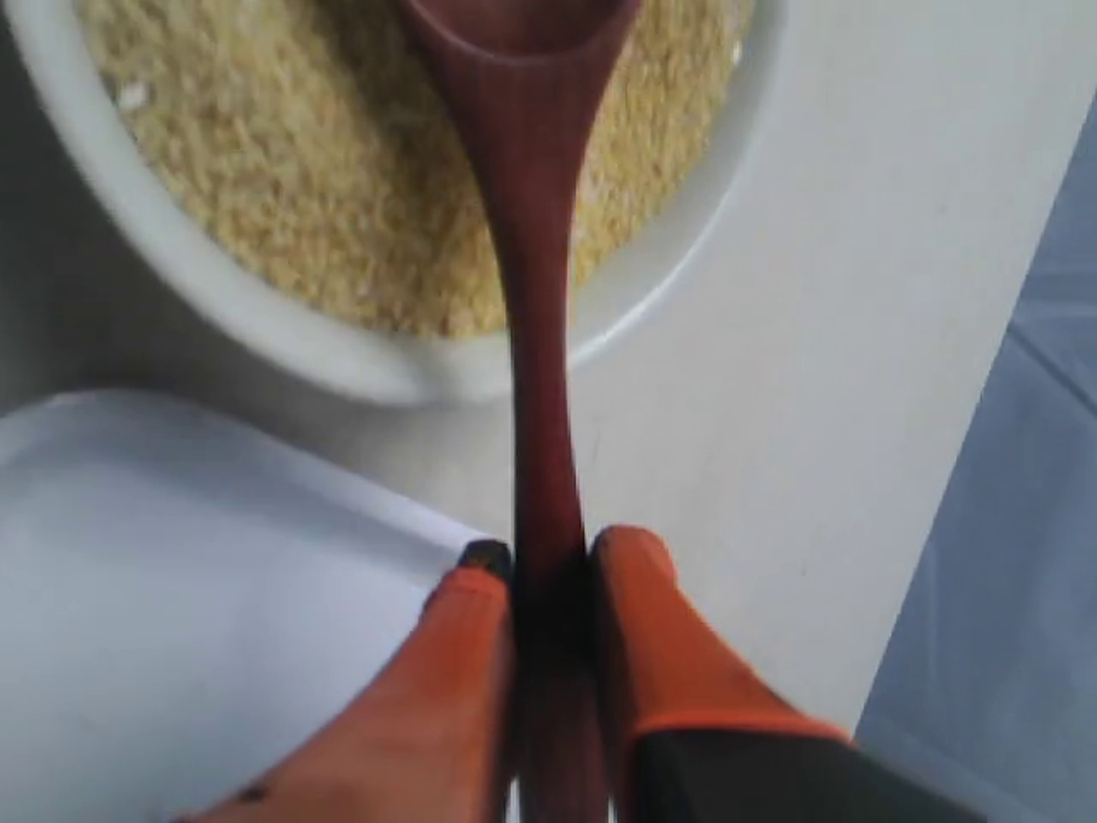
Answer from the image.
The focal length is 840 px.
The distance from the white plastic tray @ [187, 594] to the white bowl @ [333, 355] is 8.2cm.
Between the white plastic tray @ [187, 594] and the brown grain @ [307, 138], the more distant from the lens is the white plastic tray.
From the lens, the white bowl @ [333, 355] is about 11.6cm away.
